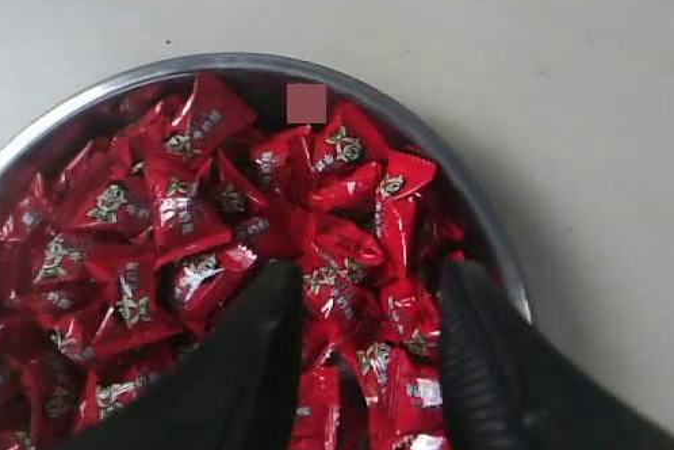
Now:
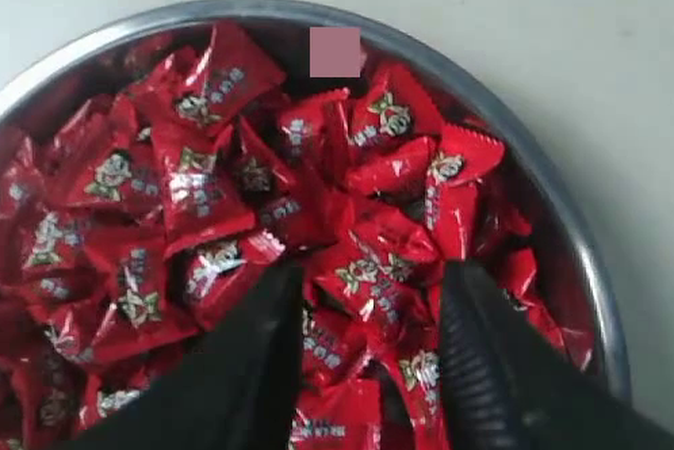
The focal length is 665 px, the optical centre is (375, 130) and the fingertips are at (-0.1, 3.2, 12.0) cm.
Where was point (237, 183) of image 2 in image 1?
[216, 206]
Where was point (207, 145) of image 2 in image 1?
[191, 175]
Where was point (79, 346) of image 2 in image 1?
[80, 346]
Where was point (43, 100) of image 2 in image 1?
[52, 142]
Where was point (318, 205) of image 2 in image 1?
[285, 222]
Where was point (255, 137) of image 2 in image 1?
[231, 167]
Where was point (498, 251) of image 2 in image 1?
[439, 254]
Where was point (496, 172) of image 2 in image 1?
[431, 188]
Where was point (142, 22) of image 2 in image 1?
[136, 75]
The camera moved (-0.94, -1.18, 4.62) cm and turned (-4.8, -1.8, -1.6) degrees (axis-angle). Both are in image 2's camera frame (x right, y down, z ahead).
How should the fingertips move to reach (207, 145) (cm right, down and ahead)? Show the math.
Match in image 1: (191, 175)
Lens distortion: small
Corrected for the turn = (191, 175) rotated by (4.8, 1.8, 1.6) degrees = (213, 114)
Parallax in y = 114 - 145 = -31 px
Pixels from centre = 114 - 130 = -16 px
Depth = (focal length × move down - pixels from centre × move ahead) / parallax = (665 × (-1.18) - (-16) × 4.62) / (-31) = (-784.7 - (-73.92)) / (-31) = -710.78 / (-31) = 22.9 cm
Right of the camera = (x - centre x) × depth / focal length = (207 - 375) × 22.9 / 665 = -5.8 cm
Down from the camera = (y - centre y) × depth / focal length = (145 - 130) × 22.9 / 665 = 0.5 cm
Offset = (right, down, depth) - fingertips = (-5.8, 0.5, 22.9) - (-0.1, 3.2, 12.0) = (-5.7, -2.7, 10.9) cm
Is that point where the fingertips would close? no
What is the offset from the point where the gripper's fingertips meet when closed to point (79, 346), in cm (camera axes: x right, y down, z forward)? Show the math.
Match in image 1: (80, 346)
Lens distortion: small
Corrected for the turn = (80, 346) rotated by (4.8, 1.8, 1.6) degrees = (106, 276)
Parallax in y = 276 - 346 = -70 px
Pixels from centre = 276 - 130 = 146 px
Depth = (focal length × move down - pixels from centre × move ahead) / parallax = (665 × (-1.18) - 146 × 4.62) / (-70) = (-784.7 - 674.52) / (-70) = -1459.22 / (-70) = 20.8 cm
Right of the camera = (x - centre x) × depth / focal length = (79 - 375) × 20.8 / 665 = -9.3 cm
Down from the camera = (y - centre y) × depth / focal length = (346 - 130) × 20.8 / 665 = 6.8 cm
Offset = (right, down, depth) - fingertips = (-9.3, 6.8, 20.8) - (-0.1, 3.2, 12.0) = (-9.2, 3.6, 8.8) cm
Is that point where the fingertips would close? no
